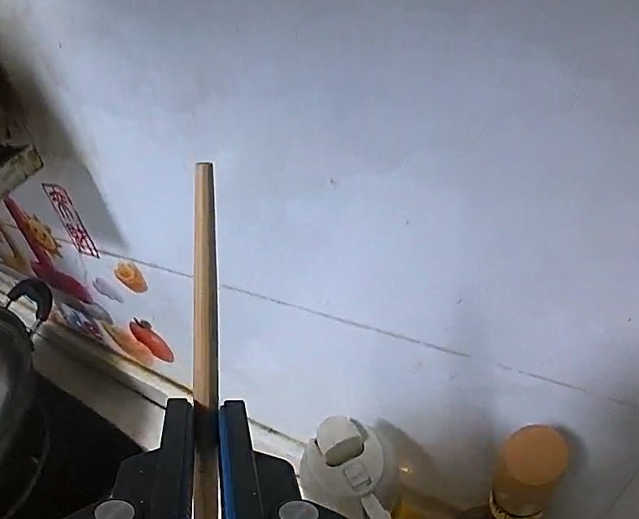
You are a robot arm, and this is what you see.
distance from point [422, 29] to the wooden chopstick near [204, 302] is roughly 0.124 meters
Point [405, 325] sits 0.274 meters from the camera.
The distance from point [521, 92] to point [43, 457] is 0.541 meters.
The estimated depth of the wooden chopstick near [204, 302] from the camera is 0.120 meters.
